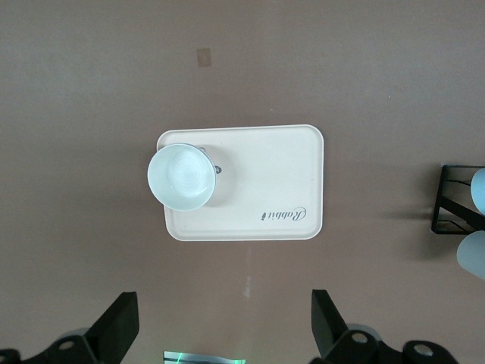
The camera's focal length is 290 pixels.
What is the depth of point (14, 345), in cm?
71.0
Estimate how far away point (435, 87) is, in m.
0.495
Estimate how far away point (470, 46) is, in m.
0.476
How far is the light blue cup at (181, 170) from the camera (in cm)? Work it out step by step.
Actual span ~ 11.9 cm
Edges: (181, 143), (181, 210)
Apparent span = 210 - 143 = 67 px
Depth = focal length * actual span / apparent span = 290 * 11.9 / 67 = 51.5 cm
